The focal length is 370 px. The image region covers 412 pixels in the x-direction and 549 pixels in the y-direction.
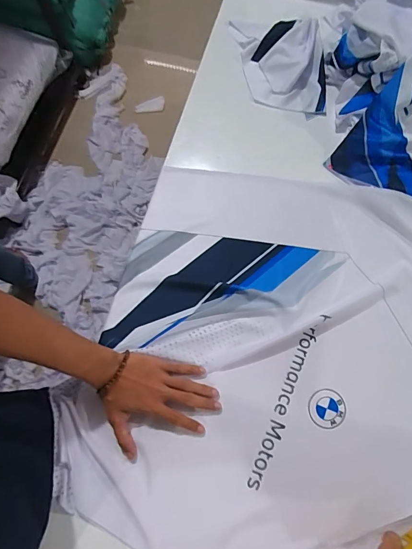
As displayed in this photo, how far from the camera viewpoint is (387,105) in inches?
24.18

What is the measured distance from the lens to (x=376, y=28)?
60.7cm

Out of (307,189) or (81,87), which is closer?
(307,189)

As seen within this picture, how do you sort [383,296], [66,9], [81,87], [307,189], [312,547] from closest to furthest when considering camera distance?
[312,547] < [383,296] < [307,189] < [66,9] < [81,87]

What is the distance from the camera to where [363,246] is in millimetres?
606

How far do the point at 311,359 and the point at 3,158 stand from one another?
1462 mm

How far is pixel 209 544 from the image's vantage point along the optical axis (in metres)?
0.498

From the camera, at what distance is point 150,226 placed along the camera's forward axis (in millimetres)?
679

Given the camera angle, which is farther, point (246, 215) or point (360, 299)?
point (246, 215)

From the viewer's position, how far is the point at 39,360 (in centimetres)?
48.8

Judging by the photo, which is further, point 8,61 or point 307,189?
point 8,61

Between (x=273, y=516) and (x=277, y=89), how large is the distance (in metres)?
0.748

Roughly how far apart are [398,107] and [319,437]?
1.848 ft

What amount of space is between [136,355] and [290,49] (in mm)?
660

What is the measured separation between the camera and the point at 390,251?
0.595 m

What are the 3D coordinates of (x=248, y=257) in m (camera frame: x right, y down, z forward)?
(0.078, -0.028, 0.634)

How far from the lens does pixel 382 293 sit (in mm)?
582

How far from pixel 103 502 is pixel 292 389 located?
317mm

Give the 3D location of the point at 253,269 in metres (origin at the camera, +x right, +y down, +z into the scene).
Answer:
(0.086, -0.006, 0.625)

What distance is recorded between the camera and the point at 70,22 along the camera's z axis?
1634mm

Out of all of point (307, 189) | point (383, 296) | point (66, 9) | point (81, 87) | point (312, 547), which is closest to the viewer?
point (312, 547)

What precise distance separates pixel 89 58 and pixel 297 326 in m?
1.753

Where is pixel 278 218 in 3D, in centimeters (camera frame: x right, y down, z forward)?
(13.3, -9.8, 64.4)
